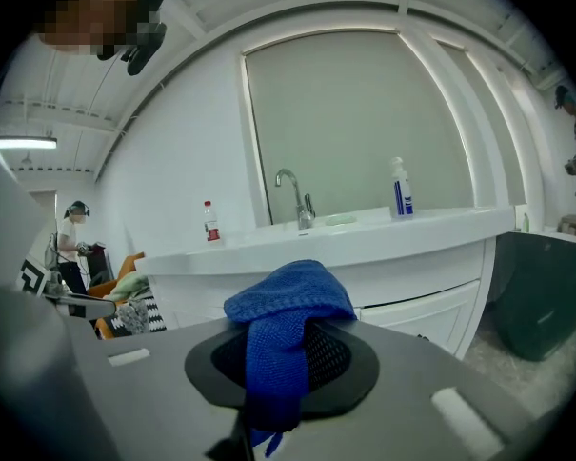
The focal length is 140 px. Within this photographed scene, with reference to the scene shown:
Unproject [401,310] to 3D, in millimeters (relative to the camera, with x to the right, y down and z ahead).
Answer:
(207, 144, 200)

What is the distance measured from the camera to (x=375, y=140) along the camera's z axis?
720mm

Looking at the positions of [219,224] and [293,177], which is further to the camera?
[219,224]

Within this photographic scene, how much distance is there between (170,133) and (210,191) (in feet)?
2.588

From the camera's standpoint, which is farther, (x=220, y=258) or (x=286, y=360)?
(x=220, y=258)

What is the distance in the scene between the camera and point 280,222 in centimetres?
92.0

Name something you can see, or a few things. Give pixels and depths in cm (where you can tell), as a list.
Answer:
- blue cloth (287, 297): 8.2 cm
- sink cabinet (427, 297)

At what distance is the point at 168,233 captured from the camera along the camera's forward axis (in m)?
0.959

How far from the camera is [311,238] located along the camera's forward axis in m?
0.194

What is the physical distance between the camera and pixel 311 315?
0.082 meters

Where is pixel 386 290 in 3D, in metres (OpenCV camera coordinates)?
(0.168, 0.102, 0.207)

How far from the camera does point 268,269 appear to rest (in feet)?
0.694

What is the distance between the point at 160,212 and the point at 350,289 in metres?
1.421

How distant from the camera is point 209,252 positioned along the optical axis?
235 mm

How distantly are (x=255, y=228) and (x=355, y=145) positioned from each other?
0.768m

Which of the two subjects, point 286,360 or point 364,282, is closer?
point 286,360

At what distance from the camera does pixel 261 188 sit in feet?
2.923

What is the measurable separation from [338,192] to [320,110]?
0.568 metres
